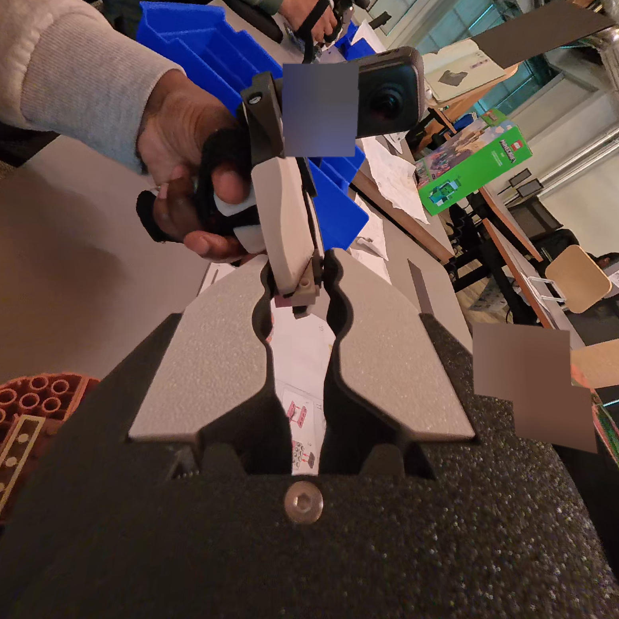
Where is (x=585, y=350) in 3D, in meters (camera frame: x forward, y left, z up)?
(0.345, -0.290, -0.040)

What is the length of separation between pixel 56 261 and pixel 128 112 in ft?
0.375

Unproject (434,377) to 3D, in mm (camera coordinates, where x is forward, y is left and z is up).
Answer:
(76, -29, -15)

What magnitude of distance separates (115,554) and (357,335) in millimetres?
62

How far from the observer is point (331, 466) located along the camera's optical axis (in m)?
0.292

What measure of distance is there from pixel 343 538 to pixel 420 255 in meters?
0.781

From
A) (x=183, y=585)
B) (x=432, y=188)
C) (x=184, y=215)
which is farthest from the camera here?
(x=432, y=188)

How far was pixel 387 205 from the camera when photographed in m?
0.706

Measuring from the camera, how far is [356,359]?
0.080 m

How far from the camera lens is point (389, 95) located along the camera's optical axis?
0.183m

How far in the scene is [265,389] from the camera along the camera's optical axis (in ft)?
0.238

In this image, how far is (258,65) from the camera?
0.423m

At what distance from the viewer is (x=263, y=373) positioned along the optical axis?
7.6 cm

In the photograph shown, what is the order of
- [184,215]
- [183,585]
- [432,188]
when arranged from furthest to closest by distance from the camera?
[432,188]
[184,215]
[183,585]

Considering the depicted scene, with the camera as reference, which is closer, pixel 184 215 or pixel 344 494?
pixel 344 494

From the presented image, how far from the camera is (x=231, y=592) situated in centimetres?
4.4

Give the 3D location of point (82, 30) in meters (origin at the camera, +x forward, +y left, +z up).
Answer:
(0.174, 0.135, 0.166)

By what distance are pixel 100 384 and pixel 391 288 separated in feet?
0.274

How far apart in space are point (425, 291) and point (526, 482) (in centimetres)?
65.4

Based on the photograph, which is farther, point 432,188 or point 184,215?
point 432,188

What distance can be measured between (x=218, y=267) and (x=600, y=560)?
306 millimetres

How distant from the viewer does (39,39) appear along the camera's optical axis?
16.8cm

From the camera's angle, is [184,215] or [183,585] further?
[184,215]
